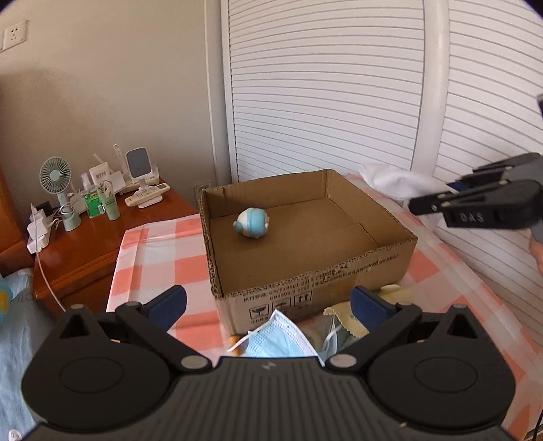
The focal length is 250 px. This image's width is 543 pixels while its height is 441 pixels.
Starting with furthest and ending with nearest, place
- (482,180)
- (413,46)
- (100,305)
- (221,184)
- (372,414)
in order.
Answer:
(221,184) → (100,305) → (413,46) → (482,180) → (372,414)

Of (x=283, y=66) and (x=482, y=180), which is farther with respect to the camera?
(x=283, y=66)

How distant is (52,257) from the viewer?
0.455 meters

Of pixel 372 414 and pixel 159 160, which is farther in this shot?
pixel 159 160

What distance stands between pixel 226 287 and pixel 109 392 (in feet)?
0.902

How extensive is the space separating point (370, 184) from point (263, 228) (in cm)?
18.5

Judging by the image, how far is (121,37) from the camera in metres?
0.552

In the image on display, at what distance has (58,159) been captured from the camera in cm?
48.2

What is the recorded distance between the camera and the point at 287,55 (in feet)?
1.966

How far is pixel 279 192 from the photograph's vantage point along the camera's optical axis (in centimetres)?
46.5

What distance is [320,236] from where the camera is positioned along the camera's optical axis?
39.5 centimetres

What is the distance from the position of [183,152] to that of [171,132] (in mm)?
99

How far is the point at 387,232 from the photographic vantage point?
339 millimetres

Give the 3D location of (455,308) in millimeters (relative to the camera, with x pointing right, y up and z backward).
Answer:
(71, -31, -73)

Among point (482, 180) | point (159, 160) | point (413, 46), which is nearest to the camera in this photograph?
point (482, 180)

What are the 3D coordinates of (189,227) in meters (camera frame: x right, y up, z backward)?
(-0.146, -0.001, -0.448)

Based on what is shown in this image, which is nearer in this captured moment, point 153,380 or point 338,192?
point 153,380

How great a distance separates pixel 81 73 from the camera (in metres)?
0.525

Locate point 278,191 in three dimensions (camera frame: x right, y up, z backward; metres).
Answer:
(0.017, 0.064, -0.463)

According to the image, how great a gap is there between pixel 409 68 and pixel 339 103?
208mm

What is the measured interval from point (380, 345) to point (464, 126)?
1.521 ft

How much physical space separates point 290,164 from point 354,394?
780mm

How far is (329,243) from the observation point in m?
0.380
